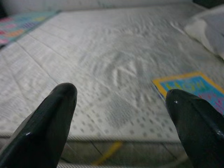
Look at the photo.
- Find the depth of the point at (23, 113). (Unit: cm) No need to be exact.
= 37
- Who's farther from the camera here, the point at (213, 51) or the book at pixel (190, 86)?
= point at (213, 51)
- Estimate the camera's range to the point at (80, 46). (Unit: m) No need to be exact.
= 0.69
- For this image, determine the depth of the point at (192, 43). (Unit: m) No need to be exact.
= 0.64
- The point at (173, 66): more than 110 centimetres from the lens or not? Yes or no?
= No.
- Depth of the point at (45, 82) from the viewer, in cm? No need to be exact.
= 47
